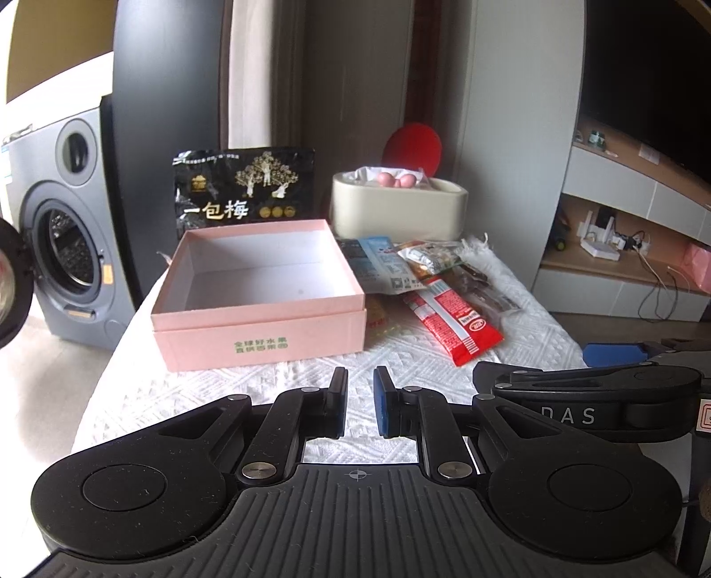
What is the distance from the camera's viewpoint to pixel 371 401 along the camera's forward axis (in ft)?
0.915

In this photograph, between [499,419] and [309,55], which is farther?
[309,55]

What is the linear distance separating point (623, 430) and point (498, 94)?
114.7cm

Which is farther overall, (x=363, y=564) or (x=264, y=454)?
(x=264, y=454)

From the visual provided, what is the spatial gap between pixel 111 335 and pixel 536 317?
1.193 meters

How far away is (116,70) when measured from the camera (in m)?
0.497

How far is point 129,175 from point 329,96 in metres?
0.577

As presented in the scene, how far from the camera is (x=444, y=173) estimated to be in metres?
1.126

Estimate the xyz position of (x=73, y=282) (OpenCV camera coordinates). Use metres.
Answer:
(-1.009, -0.040, 0.863)

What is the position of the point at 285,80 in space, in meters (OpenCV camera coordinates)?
(-0.151, -0.455, 0.593)

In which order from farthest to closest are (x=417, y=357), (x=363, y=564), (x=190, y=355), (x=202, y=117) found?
(x=202, y=117)
(x=417, y=357)
(x=190, y=355)
(x=363, y=564)

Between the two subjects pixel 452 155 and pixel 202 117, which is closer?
pixel 202 117

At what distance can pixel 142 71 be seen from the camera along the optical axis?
507 millimetres

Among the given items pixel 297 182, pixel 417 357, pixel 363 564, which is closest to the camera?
pixel 363 564

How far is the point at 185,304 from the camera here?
0.373 metres

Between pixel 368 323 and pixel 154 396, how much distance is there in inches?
9.08

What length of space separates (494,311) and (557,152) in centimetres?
95.9

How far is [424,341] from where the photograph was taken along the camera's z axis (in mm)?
355

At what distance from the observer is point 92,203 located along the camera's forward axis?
65.8cm

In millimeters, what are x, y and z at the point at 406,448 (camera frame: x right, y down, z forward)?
(39, 122, 238)

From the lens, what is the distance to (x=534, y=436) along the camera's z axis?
73mm

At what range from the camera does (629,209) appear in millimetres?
1069

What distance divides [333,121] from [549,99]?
76.8 centimetres
